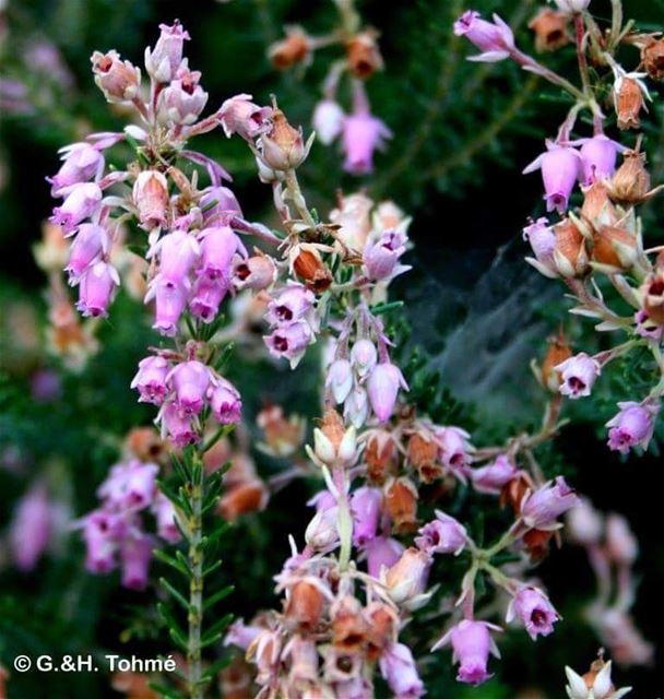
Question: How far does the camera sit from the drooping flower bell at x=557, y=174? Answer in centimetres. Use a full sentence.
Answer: The range from the camera to the drooping flower bell at x=557, y=174 is 15.9 cm.

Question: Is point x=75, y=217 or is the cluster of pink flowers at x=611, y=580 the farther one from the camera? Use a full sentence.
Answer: Between point x=75, y=217 and the cluster of pink flowers at x=611, y=580, the one lying at greater depth is the cluster of pink flowers at x=611, y=580.

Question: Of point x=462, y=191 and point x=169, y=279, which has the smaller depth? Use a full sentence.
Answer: Comparing point x=462, y=191 with point x=169, y=279, the nearer to the camera is point x=169, y=279.

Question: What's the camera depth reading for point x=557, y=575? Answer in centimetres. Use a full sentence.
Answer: The depth of point x=557, y=575 is 21.7 cm.

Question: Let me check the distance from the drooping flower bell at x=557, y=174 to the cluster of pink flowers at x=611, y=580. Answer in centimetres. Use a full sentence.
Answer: The drooping flower bell at x=557, y=174 and the cluster of pink flowers at x=611, y=580 sit about 6.9 cm from each other.

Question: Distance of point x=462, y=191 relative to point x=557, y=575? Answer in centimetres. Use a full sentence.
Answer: Point x=557, y=575 and point x=462, y=191 are 4.6 cm apart.

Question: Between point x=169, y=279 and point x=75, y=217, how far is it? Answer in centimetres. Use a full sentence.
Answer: The distance separating point x=75, y=217 and point x=169, y=279 is roughly 1.1 cm.

